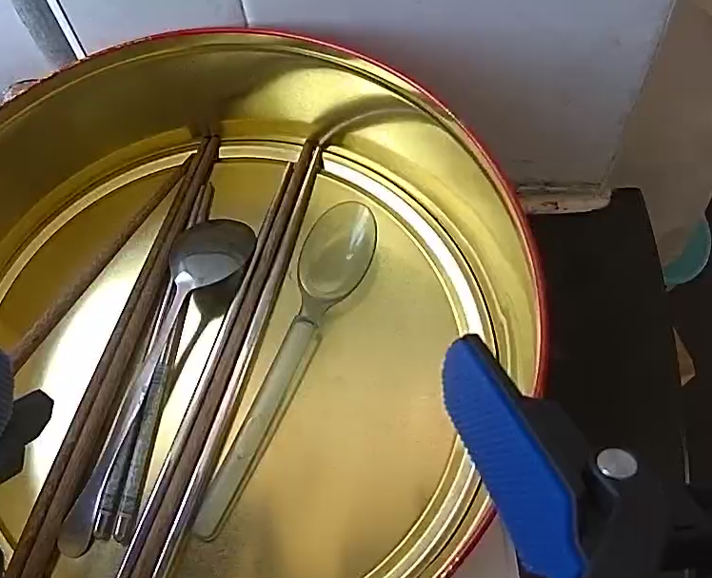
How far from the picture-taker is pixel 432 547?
20.9 cm

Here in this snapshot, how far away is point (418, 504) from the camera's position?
0.22 meters

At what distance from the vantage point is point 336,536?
0.714 feet

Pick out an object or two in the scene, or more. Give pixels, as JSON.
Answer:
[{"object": "gold tin", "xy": [464, 162]}]

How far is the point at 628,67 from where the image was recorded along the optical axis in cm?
25.1

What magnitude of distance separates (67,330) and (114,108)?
0.383 ft

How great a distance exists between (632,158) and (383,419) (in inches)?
10.25

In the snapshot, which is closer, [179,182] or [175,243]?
[175,243]

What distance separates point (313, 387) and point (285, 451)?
3.0 centimetres

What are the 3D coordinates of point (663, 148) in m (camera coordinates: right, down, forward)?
(0.231, -0.090, 0.378)

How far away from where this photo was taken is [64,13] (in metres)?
0.22

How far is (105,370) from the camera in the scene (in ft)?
0.81

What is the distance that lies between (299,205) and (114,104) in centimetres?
10.7

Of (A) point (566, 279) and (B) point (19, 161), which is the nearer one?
(B) point (19, 161)

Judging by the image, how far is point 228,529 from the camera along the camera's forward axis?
0.722 ft

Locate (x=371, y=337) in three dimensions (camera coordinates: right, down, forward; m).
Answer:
(0.007, 0.021, 0.254)

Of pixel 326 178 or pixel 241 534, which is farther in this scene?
pixel 326 178

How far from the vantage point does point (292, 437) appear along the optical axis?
0.779ft
